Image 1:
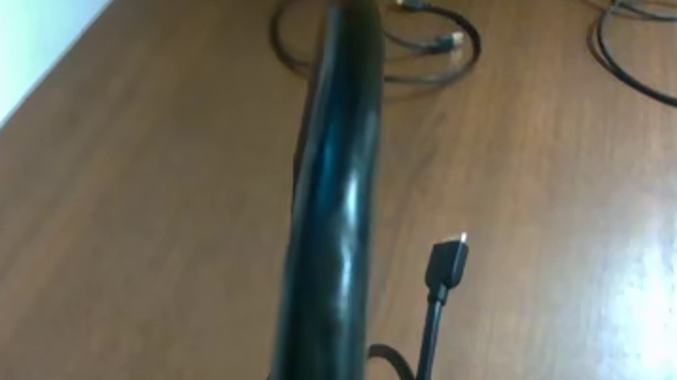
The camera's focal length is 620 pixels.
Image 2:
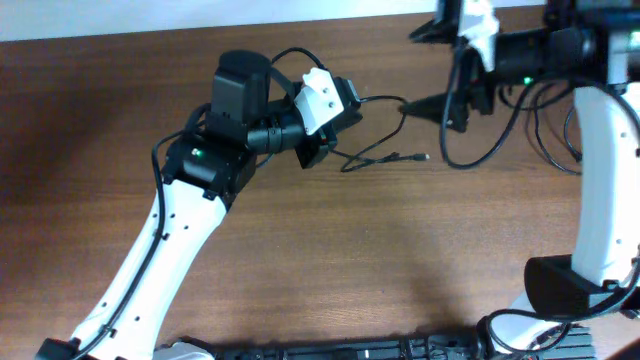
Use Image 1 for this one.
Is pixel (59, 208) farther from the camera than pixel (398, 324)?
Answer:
Yes.
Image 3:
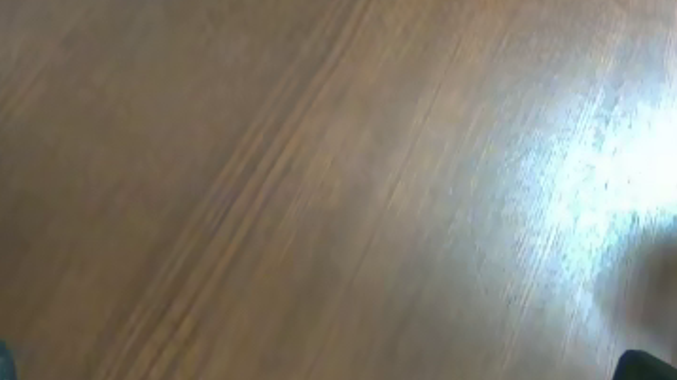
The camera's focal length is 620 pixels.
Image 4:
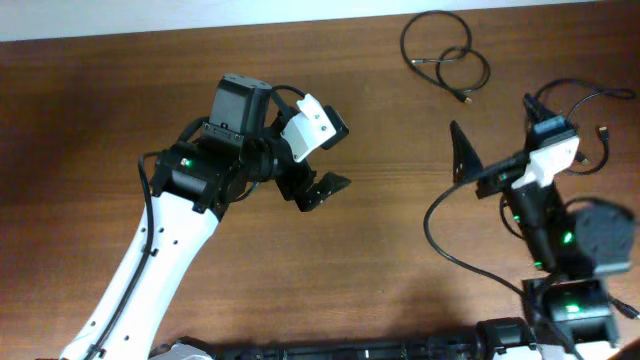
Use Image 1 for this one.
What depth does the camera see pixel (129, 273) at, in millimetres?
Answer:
~490 mm.
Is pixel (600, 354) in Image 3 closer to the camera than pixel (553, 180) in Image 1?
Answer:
Yes.
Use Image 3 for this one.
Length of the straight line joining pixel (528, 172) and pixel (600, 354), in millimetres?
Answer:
~123 mm.
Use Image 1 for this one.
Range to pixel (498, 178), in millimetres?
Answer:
~533 mm.
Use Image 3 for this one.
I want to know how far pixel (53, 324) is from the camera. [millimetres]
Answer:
~351 mm.
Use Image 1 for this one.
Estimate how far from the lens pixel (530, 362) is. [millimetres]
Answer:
~431 mm.
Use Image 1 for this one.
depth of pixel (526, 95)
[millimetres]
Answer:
~595 mm.
